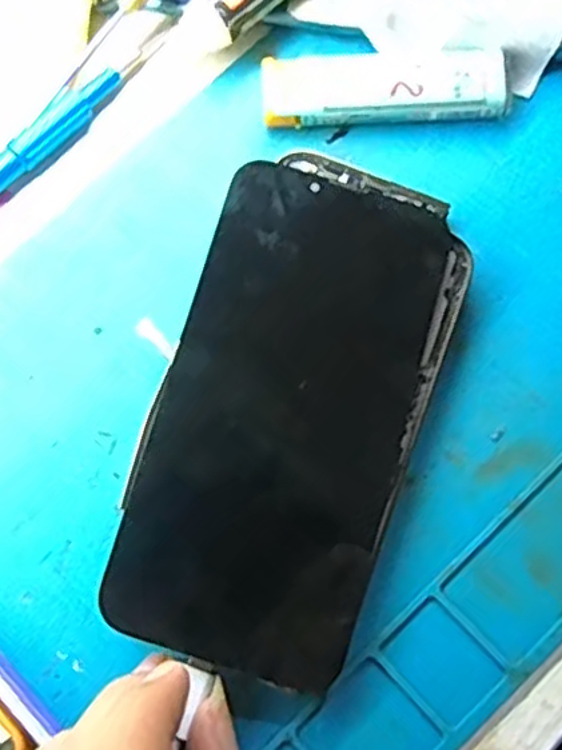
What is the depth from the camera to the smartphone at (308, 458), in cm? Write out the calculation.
Edge pixels: (365, 171), (204, 662)
Real size across the line of sight ≈ 14.8 cm
Apparent size = √((365 - 204)² + (662 - 171)²) = 517 px
Focal length ≈ 800 px
Depth = focal length · real size / apparent size = 800 · 14.8 / 517 = 22.9 cm
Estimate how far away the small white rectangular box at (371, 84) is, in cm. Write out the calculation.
Edge pixels: (261, 93), (507, 82)
Real size across the line of sight ≈ 8.0 cm
Apparent size = √((507 - 261)² + (93 - 82)²) = 246 px
Depth = focal length · real size / apparent size = 800 · 8.0 / 246 = 26.0 cm
